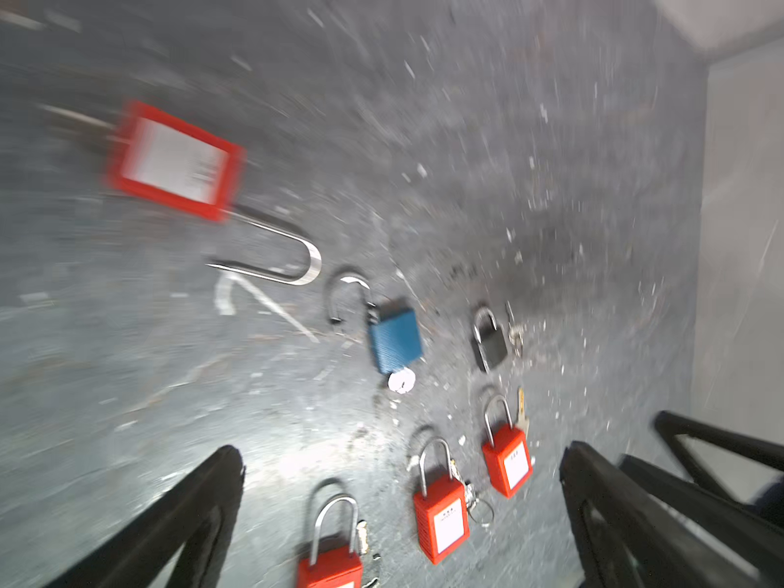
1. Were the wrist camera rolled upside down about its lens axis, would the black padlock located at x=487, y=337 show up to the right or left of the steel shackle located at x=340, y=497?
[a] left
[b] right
a
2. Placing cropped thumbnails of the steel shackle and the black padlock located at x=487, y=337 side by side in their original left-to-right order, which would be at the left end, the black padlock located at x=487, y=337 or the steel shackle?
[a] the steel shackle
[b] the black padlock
a
